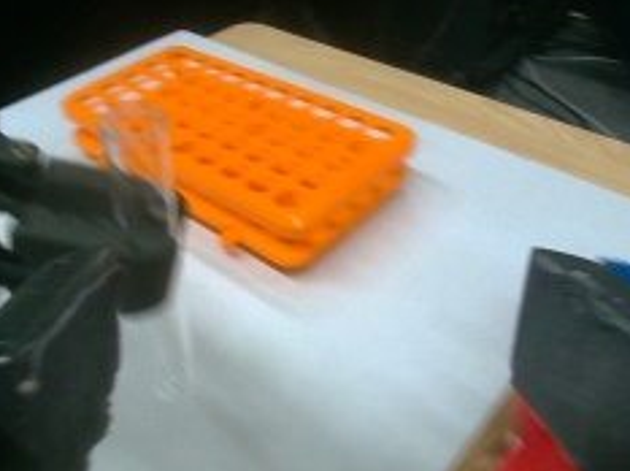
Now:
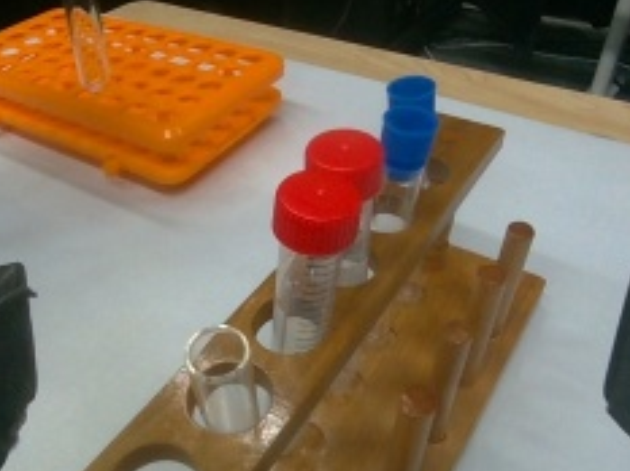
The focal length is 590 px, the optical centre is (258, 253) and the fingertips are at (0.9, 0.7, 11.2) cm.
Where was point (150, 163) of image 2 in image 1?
[269, 241]
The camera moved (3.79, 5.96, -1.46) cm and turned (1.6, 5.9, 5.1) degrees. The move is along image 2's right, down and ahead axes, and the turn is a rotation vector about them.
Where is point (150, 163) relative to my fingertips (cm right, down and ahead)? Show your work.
In image 1: (269, 241)
Lens distortion: small
Corrected for the turn = (269, 241) rotated by (-1.6, -5.9, -5.1) degrees = (208, 259)
Shift in y = 259 − 163 = 96 px
Pixels from centre = 259 − 253 = 6 px
Depth = (focal length × move down − pixels from centre × move ahead) ÷ shift = (590 × 5.96 − 6 × (-1.46)) ÷ 96 = (3516.4 − (-8.76)) ÷ 96 = 3525.16 ÷ 96 = 36.7 cm
Right of the camera = (x − centre x) × depth ÷ focal length = (150 − 258) × 36.7 ÷ 590 = -6.7 cm
Down from the camera = (y − centre y) × depth ÷ focal length = (163 − 253) × 36.7 ÷ 590 = -5.6 cm
Offset = (right, down, depth) − fingertips = (-6.7, -5.6, 36.7) − (0.9, 0.7, 11.2) = (-7.6, -6.3, 25.5) cm
If I closed now, would that point be between the fingertips? no
